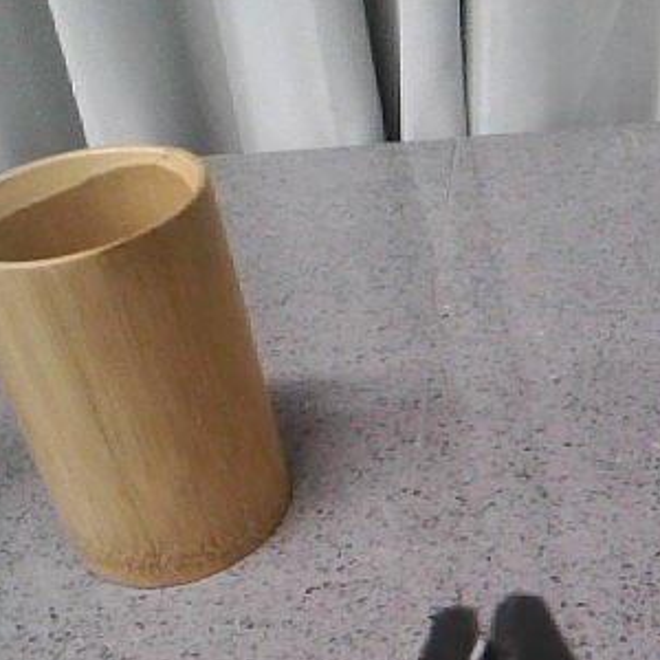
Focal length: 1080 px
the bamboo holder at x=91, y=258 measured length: 0.15 metres
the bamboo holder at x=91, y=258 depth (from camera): 0.30 metres
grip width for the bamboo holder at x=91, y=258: 0.08 metres
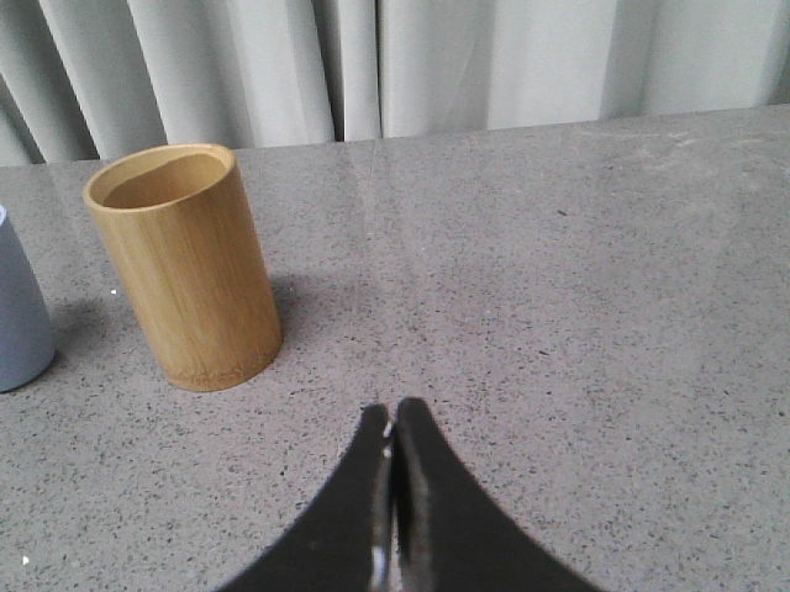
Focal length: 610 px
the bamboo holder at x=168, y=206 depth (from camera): 0.30 metres
